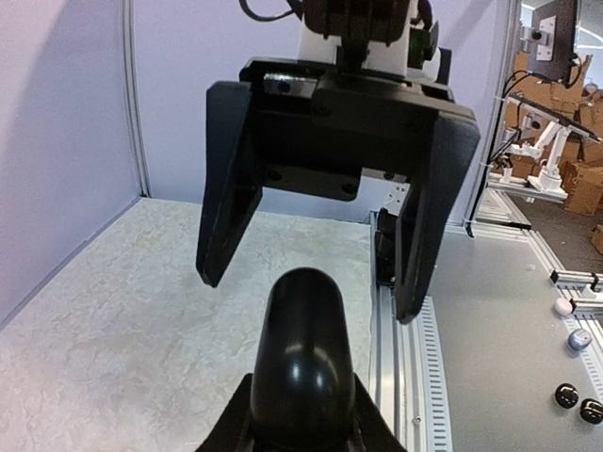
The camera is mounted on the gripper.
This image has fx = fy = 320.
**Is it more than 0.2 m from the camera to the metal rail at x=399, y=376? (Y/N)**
Y

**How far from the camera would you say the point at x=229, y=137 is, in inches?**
4.6 in

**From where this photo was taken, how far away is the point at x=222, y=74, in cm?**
77.6 cm

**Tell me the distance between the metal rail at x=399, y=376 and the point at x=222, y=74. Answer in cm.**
79.9 cm

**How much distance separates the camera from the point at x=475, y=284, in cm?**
63.9 cm

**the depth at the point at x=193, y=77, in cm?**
79.2 cm

